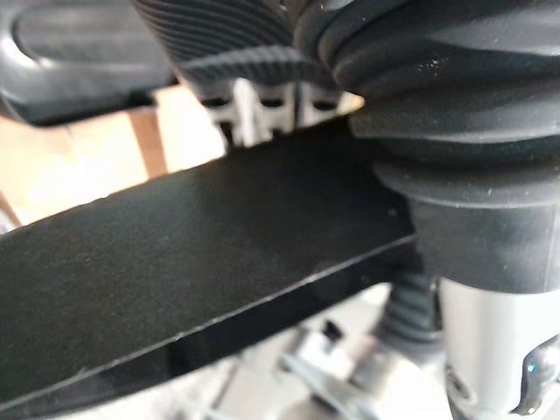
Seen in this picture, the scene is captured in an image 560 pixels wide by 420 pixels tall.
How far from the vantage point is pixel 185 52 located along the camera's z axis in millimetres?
84

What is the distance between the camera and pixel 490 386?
0.289 feet

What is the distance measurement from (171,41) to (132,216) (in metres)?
0.060

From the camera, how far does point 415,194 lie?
0.068 metres

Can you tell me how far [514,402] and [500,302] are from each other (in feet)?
0.178

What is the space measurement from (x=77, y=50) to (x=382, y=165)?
13.58 inches

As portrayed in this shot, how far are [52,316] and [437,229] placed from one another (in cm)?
12.1

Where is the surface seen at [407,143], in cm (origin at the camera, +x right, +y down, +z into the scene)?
(3.0, -1.9, 6.6)

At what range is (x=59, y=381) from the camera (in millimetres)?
81

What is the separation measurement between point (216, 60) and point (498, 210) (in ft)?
0.299

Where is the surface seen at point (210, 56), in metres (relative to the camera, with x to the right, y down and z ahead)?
(-0.025, -0.053, 0.086)

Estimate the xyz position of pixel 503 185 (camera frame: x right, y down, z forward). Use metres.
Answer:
(0.042, -0.006, 0.051)

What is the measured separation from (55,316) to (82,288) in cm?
1.1

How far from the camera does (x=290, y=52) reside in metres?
0.085

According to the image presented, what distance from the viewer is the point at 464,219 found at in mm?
63

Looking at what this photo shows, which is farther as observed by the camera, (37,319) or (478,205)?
(37,319)

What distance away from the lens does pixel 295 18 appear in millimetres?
67

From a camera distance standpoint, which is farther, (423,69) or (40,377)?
(40,377)

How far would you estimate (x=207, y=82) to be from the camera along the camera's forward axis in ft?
0.318

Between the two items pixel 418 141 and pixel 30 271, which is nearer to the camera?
pixel 418 141

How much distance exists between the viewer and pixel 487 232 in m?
0.060
